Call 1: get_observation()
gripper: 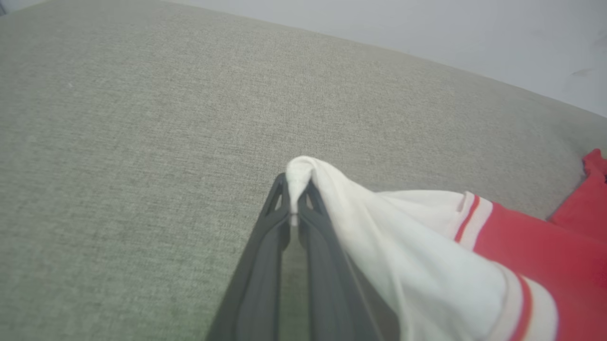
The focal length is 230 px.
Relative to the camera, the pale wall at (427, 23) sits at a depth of 51 centimetres.
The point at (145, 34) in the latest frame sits 23 centimetres from the camera.
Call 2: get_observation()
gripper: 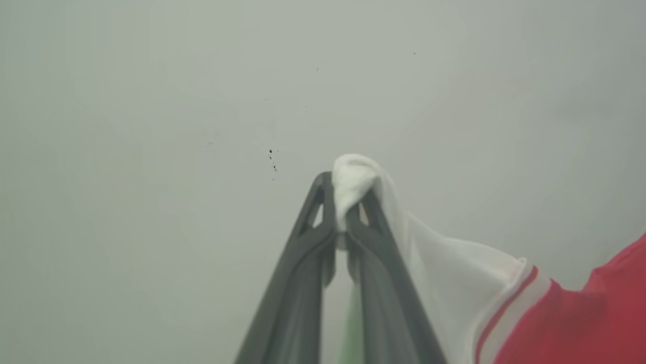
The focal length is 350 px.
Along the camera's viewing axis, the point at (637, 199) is 68 centimetres out.
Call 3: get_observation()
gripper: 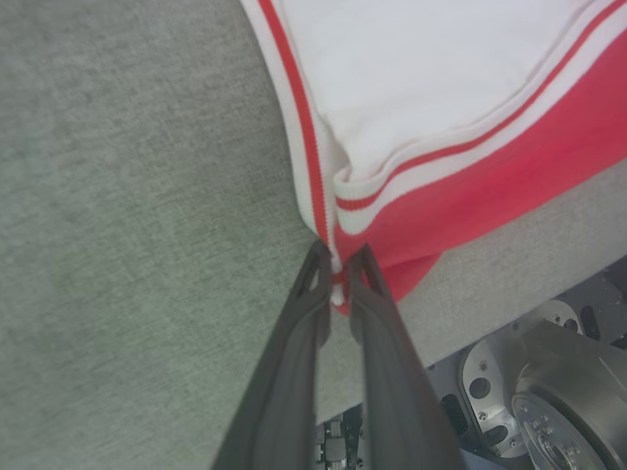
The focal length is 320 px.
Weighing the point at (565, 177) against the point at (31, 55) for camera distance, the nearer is the point at (31, 55).
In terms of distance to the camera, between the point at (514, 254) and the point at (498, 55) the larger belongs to the point at (514, 254).
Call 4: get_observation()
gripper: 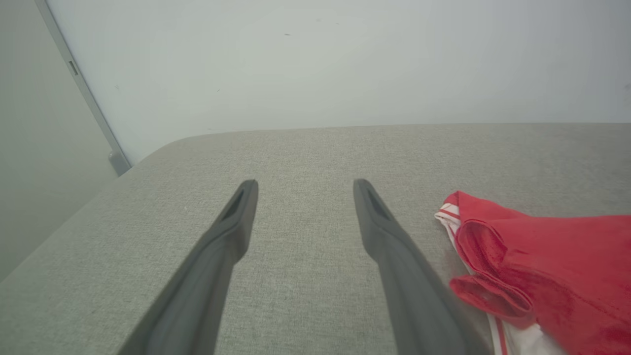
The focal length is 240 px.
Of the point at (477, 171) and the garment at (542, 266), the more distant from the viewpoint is the point at (477, 171).
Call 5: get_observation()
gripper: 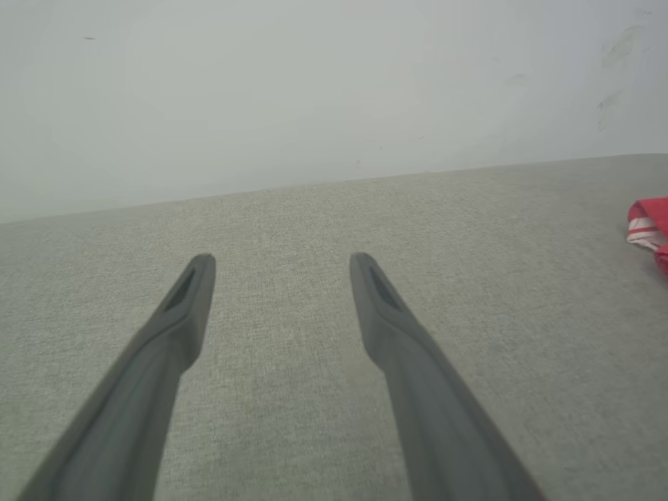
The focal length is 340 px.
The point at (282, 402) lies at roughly 17 centimetres from the camera.
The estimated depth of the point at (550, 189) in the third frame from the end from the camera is 12 centimetres.
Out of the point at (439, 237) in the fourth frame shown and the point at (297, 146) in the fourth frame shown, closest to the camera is the point at (439, 237) in the fourth frame shown.
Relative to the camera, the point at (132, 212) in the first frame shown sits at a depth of 12 centimetres.
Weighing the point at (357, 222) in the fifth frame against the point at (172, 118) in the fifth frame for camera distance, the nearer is the point at (357, 222) in the fifth frame.
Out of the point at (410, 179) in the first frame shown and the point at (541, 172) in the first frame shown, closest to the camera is the point at (410, 179) in the first frame shown.
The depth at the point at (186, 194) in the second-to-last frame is 32 centimetres.
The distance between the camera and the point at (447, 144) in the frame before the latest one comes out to 38 centimetres.
